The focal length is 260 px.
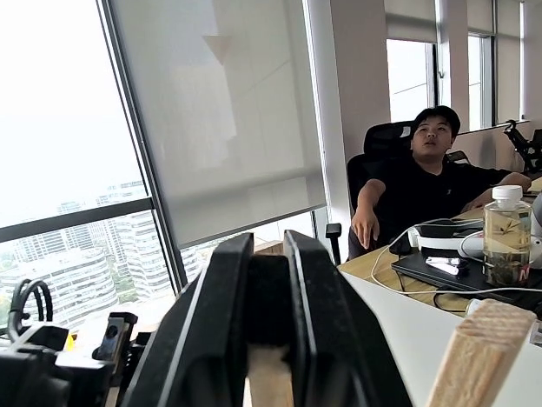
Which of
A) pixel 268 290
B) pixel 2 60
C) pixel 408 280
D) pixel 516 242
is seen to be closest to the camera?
pixel 268 290

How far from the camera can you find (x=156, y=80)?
4.640ft

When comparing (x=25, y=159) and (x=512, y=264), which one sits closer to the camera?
(x=512, y=264)

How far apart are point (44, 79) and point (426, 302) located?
1691mm

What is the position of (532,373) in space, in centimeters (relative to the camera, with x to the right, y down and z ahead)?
(33.4, 21.6, 31.6)

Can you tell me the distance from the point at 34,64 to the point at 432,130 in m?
1.800

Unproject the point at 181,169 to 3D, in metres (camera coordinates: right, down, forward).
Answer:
(-0.500, -0.191, 1.495)

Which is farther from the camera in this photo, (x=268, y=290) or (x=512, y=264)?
(x=512, y=264)

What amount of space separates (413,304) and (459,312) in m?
0.074

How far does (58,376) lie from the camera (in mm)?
138

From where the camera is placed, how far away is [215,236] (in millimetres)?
1622

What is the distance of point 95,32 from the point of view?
4.291 ft

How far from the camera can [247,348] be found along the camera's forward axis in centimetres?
6.8

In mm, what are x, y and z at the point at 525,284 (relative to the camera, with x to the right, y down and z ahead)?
(464, 148, 470)

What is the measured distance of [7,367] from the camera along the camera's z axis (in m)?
0.106

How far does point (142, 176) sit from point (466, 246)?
142.9 centimetres

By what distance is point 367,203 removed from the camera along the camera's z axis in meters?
1.021

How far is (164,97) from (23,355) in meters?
1.528

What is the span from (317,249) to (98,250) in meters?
1.594

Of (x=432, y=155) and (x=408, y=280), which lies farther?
(x=432, y=155)

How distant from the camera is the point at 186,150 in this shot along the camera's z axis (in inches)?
59.02

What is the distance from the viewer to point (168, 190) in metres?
1.470

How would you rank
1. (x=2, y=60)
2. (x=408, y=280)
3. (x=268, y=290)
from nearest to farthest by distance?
1. (x=268, y=290)
2. (x=408, y=280)
3. (x=2, y=60)
